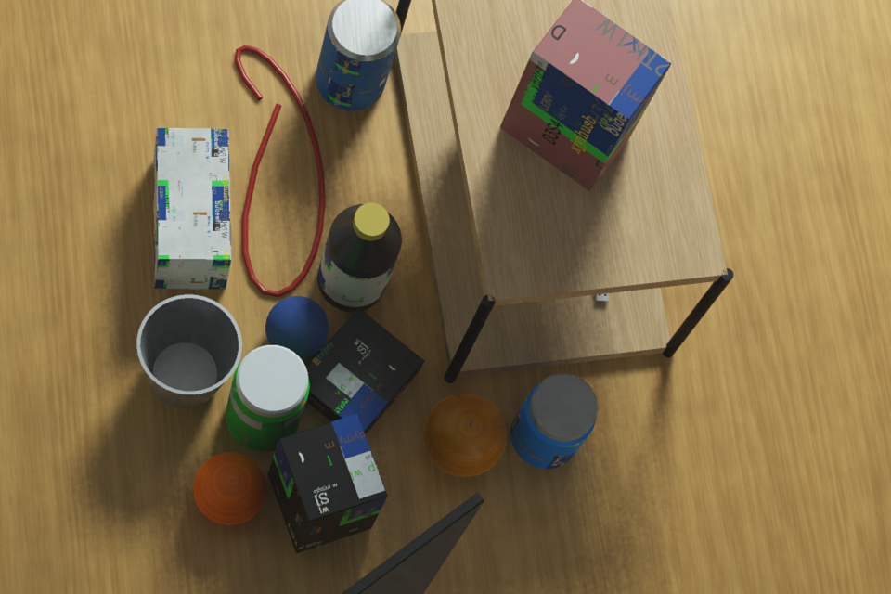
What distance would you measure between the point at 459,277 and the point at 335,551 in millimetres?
279

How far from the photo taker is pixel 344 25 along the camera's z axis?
2197mm

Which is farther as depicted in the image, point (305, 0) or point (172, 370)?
point (305, 0)

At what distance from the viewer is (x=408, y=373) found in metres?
2.198

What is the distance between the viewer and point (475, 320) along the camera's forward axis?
2.068 meters

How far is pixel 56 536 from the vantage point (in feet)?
7.003

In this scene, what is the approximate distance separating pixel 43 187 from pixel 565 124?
0.520 m

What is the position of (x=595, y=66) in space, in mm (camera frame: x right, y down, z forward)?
(118, -182, 1941)

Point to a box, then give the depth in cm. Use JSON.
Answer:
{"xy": [583, 93], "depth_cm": 194.0}

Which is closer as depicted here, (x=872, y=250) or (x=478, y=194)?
(x=478, y=194)

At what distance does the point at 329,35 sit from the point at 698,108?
15.18 inches

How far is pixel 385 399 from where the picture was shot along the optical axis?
218.7 centimetres

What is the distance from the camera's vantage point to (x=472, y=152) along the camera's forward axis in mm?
2071

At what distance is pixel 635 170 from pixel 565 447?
0.829 feet

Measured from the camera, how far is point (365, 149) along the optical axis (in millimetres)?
2294

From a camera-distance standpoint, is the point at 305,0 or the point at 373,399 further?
the point at 305,0

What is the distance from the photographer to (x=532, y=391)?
2153 mm

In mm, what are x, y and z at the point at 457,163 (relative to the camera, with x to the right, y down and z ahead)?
(11, -124, 2286)
